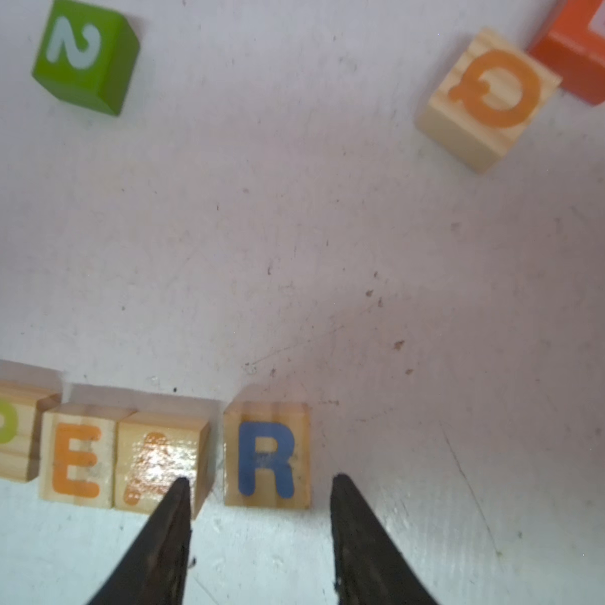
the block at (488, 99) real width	3.0 cm
